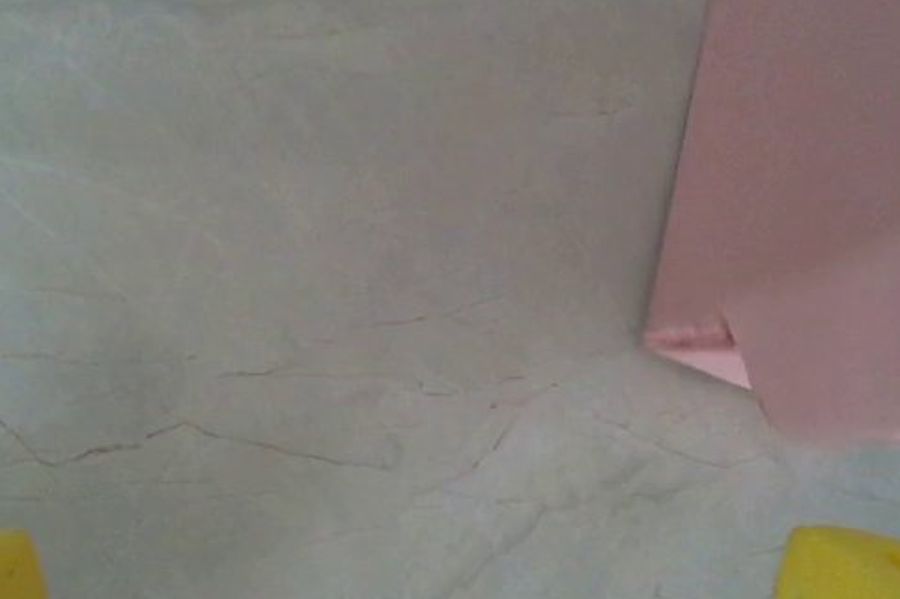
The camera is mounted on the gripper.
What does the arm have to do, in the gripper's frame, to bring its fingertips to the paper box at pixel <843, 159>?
Move 4.1 inches to the right, 1.0 inches up and 4.0 inches forward.
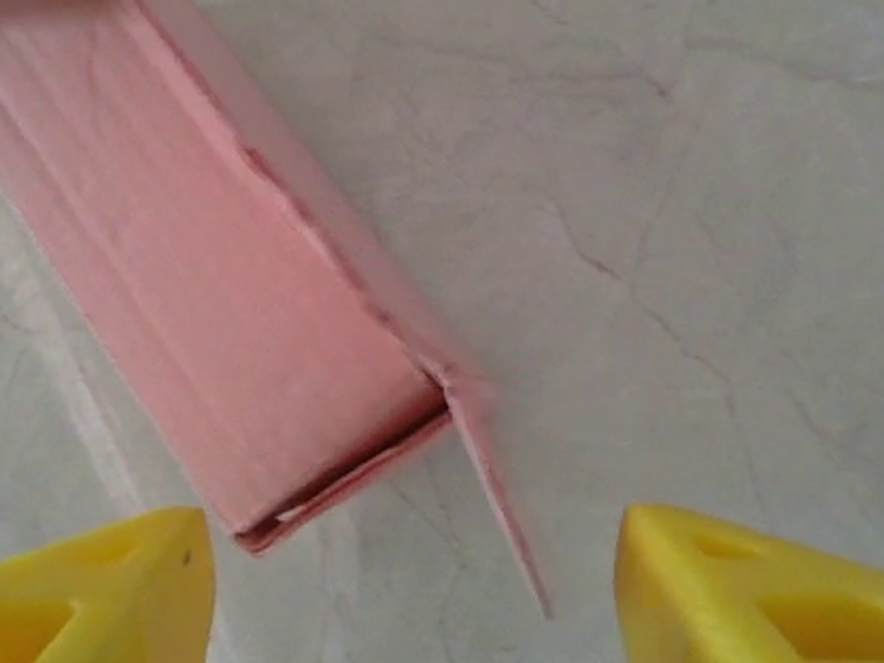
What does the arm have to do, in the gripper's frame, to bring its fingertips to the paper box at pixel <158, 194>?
Move 1.6 inches to the left, 0.7 inches up and 2.2 inches forward.
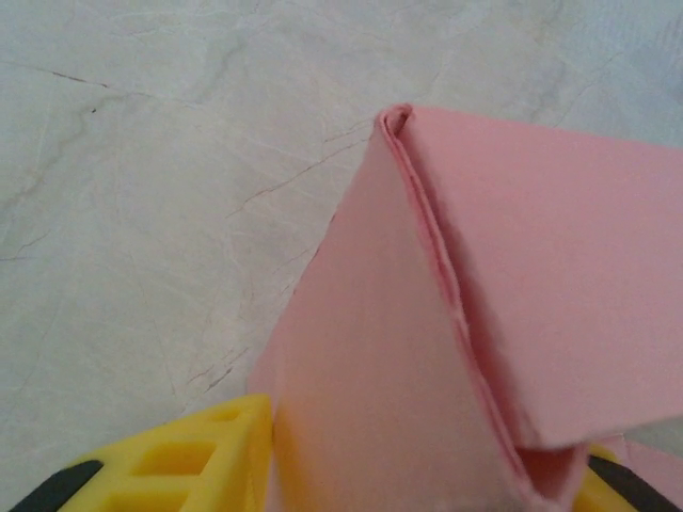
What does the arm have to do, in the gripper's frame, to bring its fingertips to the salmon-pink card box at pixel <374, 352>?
Move 0.2 inches to the right, 1.4 inches up and 0.9 inches back.
